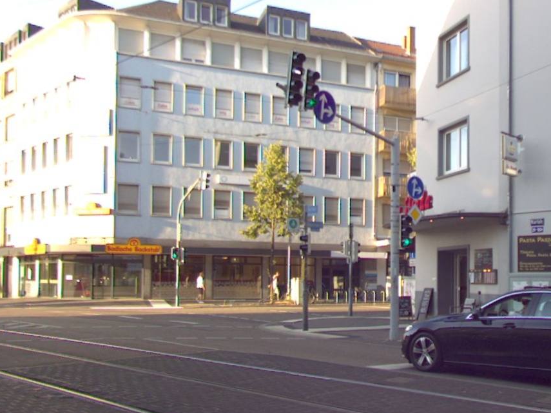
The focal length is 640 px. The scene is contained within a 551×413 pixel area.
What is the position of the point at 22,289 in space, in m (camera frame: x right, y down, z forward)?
(-20.01, 6.64, 55.38)

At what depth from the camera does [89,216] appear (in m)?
39.6

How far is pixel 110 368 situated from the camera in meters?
10.5

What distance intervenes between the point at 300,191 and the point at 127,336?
86.1 ft

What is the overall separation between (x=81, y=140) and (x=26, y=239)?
944 cm

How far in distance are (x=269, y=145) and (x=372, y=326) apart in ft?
75.9

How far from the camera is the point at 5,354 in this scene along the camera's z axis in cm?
1278

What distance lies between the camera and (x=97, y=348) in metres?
13.6

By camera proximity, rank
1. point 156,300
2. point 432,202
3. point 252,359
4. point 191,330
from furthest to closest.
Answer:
point 156,300, point 191,330, point 432,202, point 252,359

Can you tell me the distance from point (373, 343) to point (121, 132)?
2762 centimetres

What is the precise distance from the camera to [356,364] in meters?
11.1

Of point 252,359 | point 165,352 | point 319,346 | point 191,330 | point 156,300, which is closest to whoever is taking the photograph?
point 252,359

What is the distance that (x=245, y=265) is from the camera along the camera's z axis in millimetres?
41057

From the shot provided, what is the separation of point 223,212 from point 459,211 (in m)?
23.3

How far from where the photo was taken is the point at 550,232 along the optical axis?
16.2 meters

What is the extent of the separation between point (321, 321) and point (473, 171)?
7.79 metres

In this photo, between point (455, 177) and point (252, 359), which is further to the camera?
point (455, 177)

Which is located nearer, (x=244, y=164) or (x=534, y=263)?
(x=534, y=263)

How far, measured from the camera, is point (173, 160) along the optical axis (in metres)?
40.5

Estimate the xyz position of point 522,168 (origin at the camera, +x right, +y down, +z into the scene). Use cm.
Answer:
(679, -105, 1707)

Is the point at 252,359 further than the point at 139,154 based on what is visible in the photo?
No

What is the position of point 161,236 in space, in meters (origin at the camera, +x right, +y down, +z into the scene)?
(-6.64, 1.77, 39.87)

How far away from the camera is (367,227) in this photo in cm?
4341
